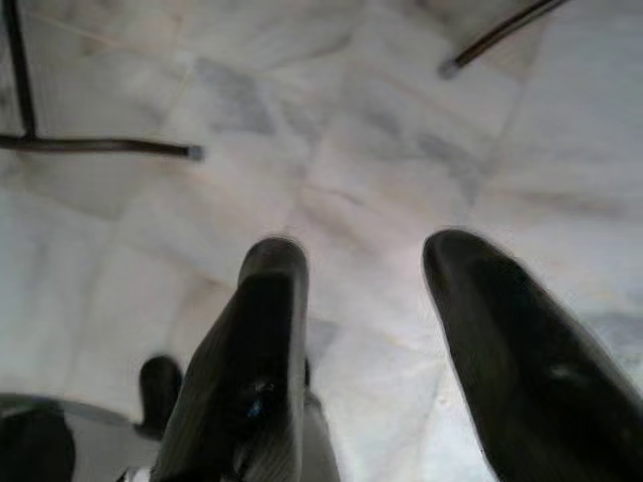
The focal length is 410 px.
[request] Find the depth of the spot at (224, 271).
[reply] 25.7 in
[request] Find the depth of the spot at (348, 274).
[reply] 25.6 in
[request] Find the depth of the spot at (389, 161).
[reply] 26.8 in
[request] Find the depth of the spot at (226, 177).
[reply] 26.7 in
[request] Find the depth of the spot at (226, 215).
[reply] 26.3 in
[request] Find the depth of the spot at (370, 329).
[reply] 25.0 in
